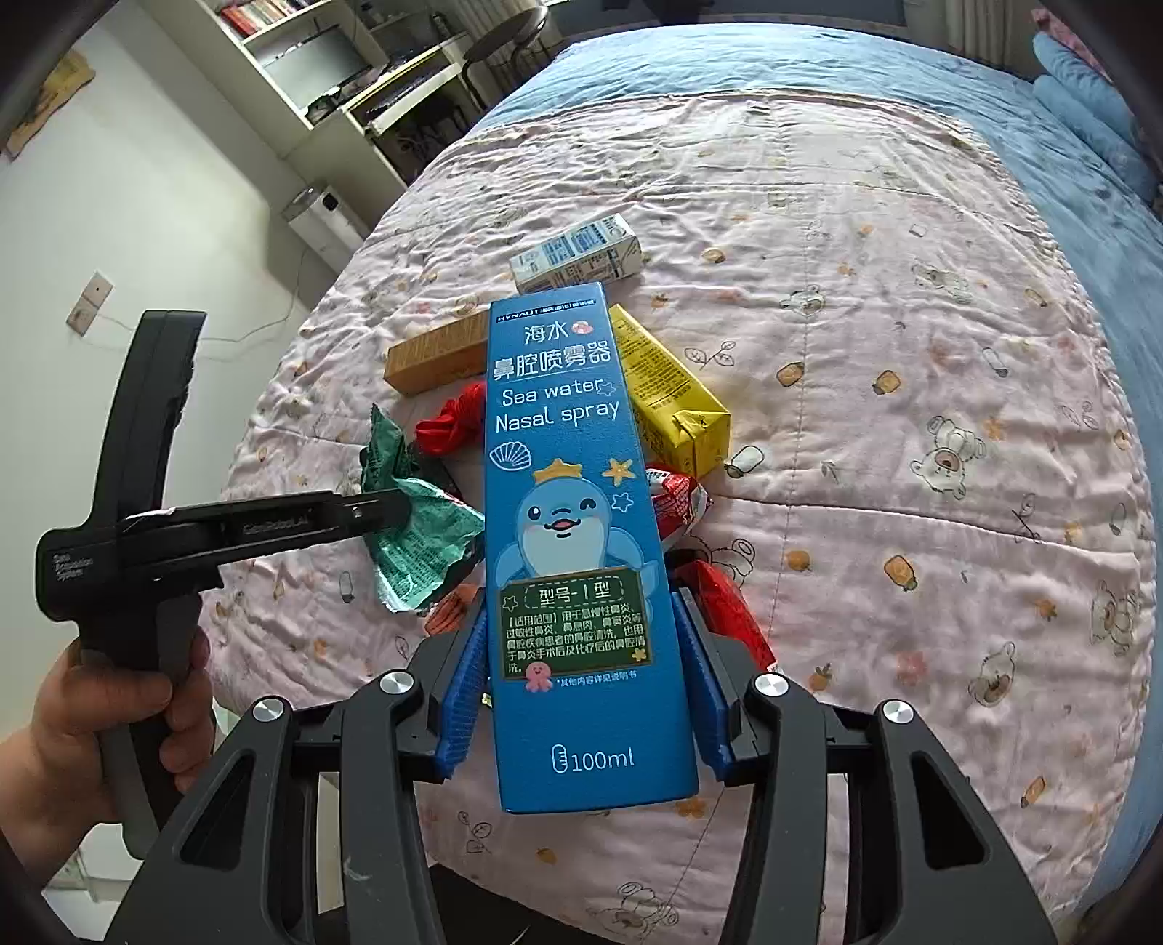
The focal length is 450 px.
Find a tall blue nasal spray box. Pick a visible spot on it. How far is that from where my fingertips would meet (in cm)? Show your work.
Where the fingertips would meet: at (582, 611), depth ≈ 12.9 cm
Tall blue nasal spray box: at (591, 726), depth ≈ 8.9 cm
Forward = object depth - fingertip depth = 8.9 - 12.9 = -4.0 cm
Right of the fingertips ≈ 0.2 cm
Down from the fingertips ≈ 1.6 cm
Total distance = √(forward² + right² + down²) = √((-4.0)² + 0.2² + 1.6²) = 4.3 cm
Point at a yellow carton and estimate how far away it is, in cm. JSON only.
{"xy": [680, 418], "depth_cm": 23.3}
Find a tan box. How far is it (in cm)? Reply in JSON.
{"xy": [450, 352], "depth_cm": 34.3}
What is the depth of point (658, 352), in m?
0.26
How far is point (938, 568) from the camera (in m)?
0.19
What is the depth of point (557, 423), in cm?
13.3
